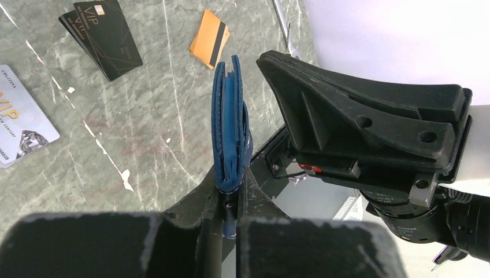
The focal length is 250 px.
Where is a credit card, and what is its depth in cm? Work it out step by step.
Pixel: (104, 23)
Opposite edges: (90, 43), (128, 26)
Size in the image = √((128 − 90)² + (43 − 26)²) = 42 px
Actual size ≈ 5.5 cm
Depth = focal length × actual size / size in the image = 250 × 5.5 / 42 = 32.7 cm
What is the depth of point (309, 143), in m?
0.197
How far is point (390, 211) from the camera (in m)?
0.198
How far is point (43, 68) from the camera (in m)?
0.275
